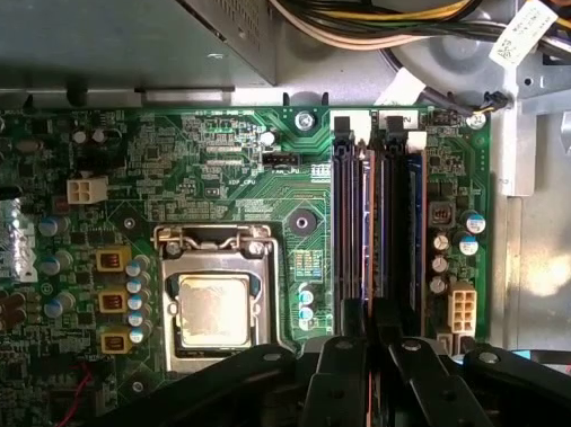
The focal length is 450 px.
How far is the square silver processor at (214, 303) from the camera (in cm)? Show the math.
Actual size ≈ 3.3 cm
Edge pixels: (214, 274), (214, 347)
Apparent size = 347 − 274 = 73 px
Distance = focal length × actual size ÷ apparent size = 450 × 3.3 ÷ 73 = 20.3 cm
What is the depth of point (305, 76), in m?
0.196
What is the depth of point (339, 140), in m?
0.176
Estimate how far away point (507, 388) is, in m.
0.096
